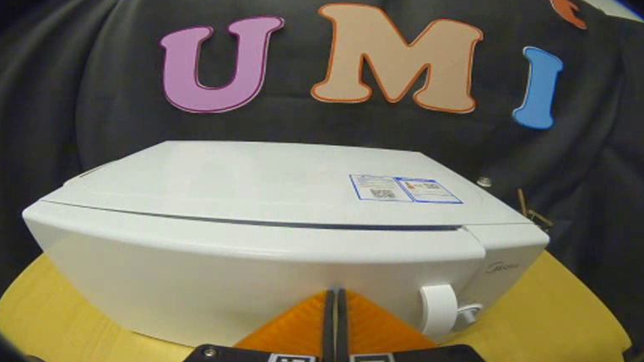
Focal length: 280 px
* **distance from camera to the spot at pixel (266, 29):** 464 millimeters
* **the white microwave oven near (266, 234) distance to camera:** 146 millimeters
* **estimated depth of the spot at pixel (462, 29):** 449 millimeters
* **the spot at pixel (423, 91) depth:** 498 millimeters
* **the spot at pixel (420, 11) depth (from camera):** 442 millimeters
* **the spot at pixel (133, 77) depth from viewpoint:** 511 millimeters
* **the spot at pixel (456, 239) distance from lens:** 152 millimeters
